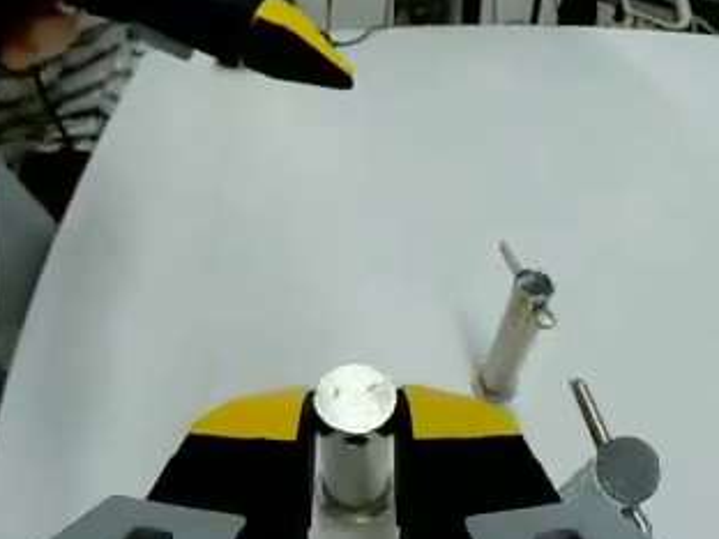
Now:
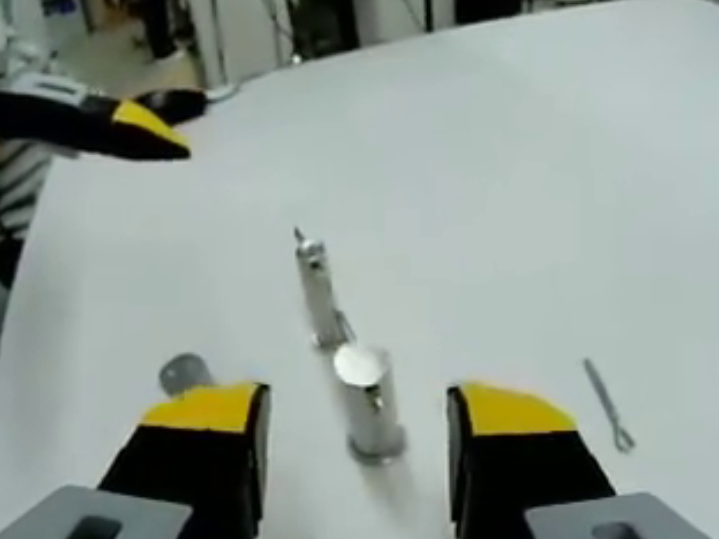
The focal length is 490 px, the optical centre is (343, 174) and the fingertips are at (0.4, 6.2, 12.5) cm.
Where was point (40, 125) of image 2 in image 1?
[149, 6]
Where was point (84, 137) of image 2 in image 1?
[207, 33]
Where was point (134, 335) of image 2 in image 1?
[197, 304]
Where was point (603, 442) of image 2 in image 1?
out of view
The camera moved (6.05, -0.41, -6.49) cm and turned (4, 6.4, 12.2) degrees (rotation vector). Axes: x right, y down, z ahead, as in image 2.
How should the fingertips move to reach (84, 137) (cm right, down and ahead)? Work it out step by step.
Same point in image 1: (207, 33)
Lens distortion: too large to triangulate
Depth ≈ 23.9 cm
Right of the camera ≈ -14.1 cm
Down from the camera ≈ -2.0 cm
Offset = (right, down, depth) − fingertips = (-14.1, -2.0, 23.9) − (0.4, 6.2, 12.5) = (-14.5, -8.2, 11.4) cm
Would closing now pinch that exact spot? no
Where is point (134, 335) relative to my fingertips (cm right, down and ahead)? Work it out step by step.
Same point in image 1: (197, 304)
Lens distortion: too large to triangulate
Depth ≈ 25.7 cm
Right of the camera ≈ -12.2 cm
Down from the camera ≈ 9.4 cm
Offset = (right, down, depth) − fingertips = (-12.2, 9.4, 25.7) − (0.4, 6.2, 12.5) = (-12.6, 3.2, 13.2) cm
Would closing now pinch that exact spot? no
